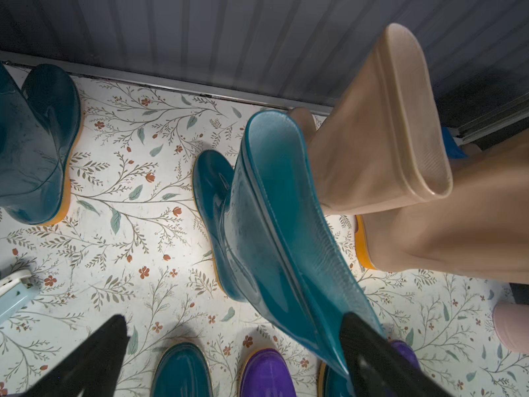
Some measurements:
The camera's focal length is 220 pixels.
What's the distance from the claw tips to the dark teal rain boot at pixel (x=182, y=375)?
approx. 265 millimetres

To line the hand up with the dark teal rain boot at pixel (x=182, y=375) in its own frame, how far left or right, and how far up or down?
64 millimetres left; 238 millimetres down

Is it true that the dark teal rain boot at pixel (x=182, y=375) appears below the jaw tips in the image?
yes

